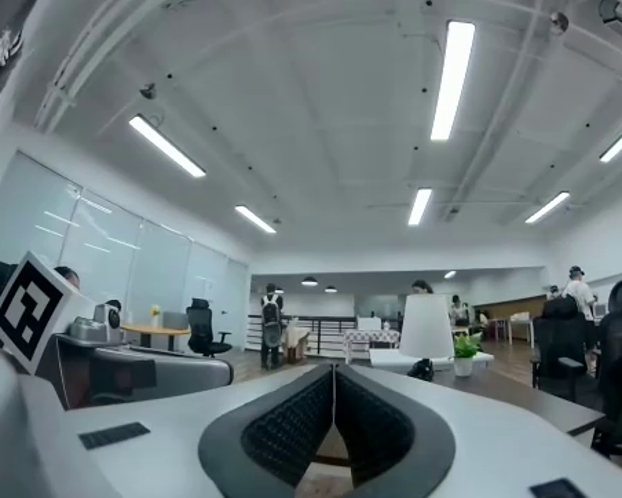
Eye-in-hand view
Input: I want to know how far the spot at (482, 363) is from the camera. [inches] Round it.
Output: 39in
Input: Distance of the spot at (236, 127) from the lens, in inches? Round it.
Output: 114in
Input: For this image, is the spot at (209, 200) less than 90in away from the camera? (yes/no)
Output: No
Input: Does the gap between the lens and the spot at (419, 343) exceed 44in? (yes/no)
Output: No
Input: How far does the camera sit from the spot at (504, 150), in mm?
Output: 2189mm
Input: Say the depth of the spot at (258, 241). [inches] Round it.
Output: 227in
